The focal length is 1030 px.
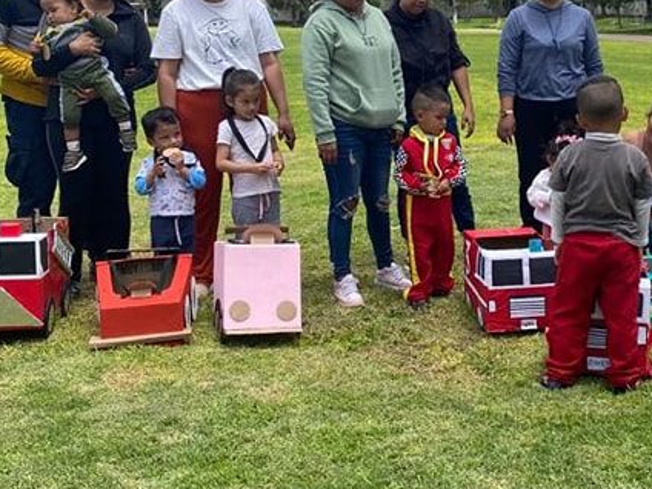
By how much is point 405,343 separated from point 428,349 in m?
0.17

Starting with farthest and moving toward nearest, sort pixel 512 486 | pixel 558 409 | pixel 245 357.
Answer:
pixel 245 357 → pixel 558 409 → pixel 512 486

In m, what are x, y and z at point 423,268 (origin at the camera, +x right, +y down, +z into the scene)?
(0.58, 0.14, 6.11)

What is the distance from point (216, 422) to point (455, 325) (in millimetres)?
1712

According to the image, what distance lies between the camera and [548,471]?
148 inches

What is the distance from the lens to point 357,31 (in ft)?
19.1

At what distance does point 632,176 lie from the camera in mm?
4449

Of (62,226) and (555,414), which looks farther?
(62,226)

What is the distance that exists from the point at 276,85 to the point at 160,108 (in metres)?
0.68

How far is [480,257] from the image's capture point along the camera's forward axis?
5.51 metres

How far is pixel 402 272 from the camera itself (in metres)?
6.52

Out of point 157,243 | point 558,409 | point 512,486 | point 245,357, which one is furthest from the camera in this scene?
point 157,243

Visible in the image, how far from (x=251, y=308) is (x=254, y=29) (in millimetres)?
1705

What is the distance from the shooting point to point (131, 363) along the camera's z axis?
525 centimetres

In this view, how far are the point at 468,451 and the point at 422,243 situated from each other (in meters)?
2.22

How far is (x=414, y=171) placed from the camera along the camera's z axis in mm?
5830

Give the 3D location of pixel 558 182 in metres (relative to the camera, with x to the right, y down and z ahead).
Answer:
(1.06, -0.28, 4.61)

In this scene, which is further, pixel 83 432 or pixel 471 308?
pixel 471 308

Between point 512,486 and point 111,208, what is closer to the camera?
point 512,486

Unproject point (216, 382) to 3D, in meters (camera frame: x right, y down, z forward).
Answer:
(-0.49, 0.63, 4.92)

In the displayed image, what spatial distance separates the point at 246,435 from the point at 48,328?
189cm

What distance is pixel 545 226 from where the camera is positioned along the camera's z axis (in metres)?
5.94

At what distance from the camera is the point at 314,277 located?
6.91 m
